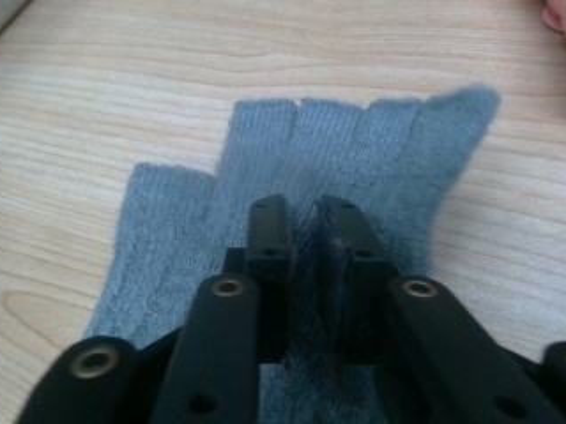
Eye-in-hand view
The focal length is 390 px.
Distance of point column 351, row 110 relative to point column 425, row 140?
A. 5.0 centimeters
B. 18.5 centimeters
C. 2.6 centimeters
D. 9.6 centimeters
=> C
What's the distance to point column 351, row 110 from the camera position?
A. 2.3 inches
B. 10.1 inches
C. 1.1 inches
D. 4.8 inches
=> D
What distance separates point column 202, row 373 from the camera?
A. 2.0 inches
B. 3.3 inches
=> A
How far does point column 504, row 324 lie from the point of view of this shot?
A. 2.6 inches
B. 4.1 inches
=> B
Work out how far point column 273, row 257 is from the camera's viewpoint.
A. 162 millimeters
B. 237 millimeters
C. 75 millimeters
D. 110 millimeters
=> C
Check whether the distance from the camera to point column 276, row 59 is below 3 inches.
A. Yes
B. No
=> B
